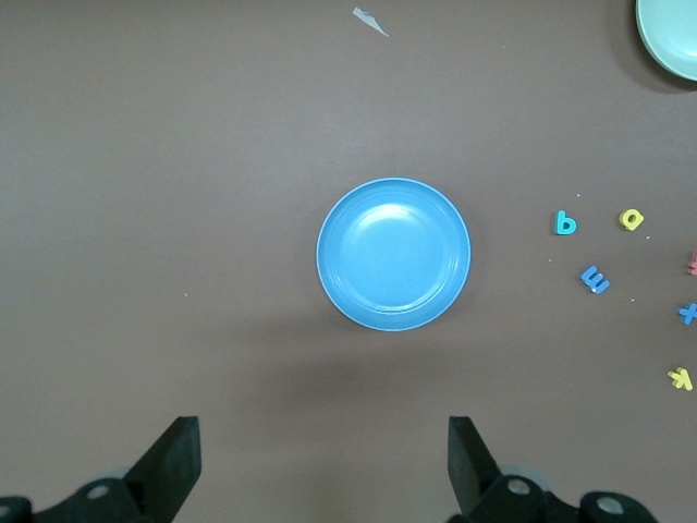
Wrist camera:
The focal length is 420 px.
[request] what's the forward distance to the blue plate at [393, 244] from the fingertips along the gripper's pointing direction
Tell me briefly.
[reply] Roughly 398 millimetres ahead of the tips.
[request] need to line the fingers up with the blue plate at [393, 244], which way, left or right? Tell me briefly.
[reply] Going by the photo, right.
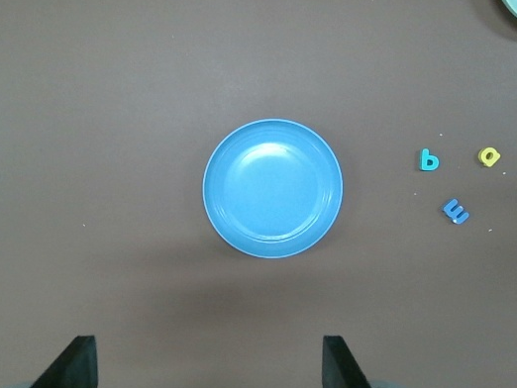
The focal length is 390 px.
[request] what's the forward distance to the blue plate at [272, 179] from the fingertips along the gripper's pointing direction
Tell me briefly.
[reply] Roughly 398 millimetres ahead of the tips.
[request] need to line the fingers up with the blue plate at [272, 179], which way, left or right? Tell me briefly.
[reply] Going by the photo, right.
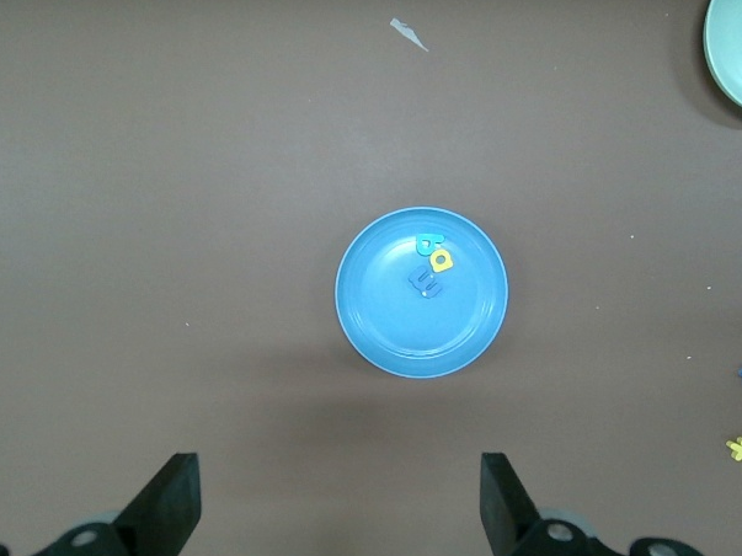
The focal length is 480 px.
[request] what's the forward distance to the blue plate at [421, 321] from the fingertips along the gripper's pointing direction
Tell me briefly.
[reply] Roughly 401 millimetres ahead of the tips.
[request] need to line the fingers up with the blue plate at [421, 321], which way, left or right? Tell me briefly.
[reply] Going by the photo, right.
